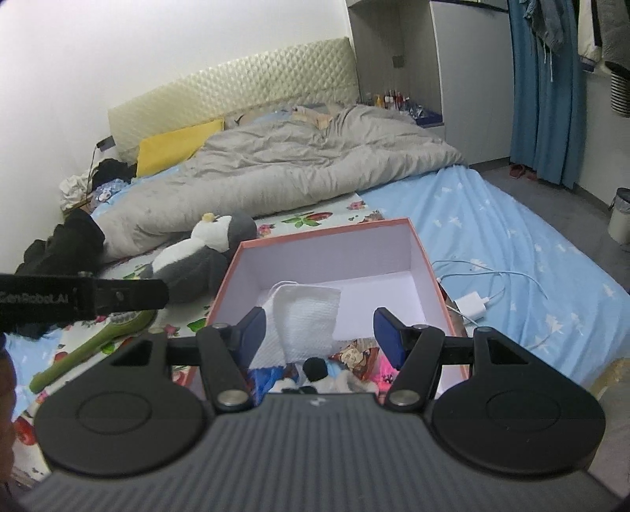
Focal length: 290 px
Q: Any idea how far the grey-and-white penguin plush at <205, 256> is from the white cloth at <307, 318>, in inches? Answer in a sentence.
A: A string stretched from the grey-and-white penguin plush at <205, 256> to the white cloth at <307, 318> would measure 11.8 inches.
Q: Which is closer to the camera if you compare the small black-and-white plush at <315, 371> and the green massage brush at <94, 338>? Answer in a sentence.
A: Comparing how far the small black-and-white plush at <315, 371> and the green massage brush at <94, 338> are from the camera, the nearer is the small black-and-white plush.
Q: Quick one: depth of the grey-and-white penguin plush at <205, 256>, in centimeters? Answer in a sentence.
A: In this image, the depth of the grey-and-white penguin plush at <205, 256> is roughly 57.1 centimeters.
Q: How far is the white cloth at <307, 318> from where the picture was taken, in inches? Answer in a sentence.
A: The estimated depth of the white cloth at <307, 318> from the camera is 15.0 inches.
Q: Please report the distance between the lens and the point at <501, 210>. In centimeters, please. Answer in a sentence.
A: The distance between the lens and the point at <501, 210> is 64.2 centimeters.
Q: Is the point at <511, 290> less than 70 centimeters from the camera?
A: yes
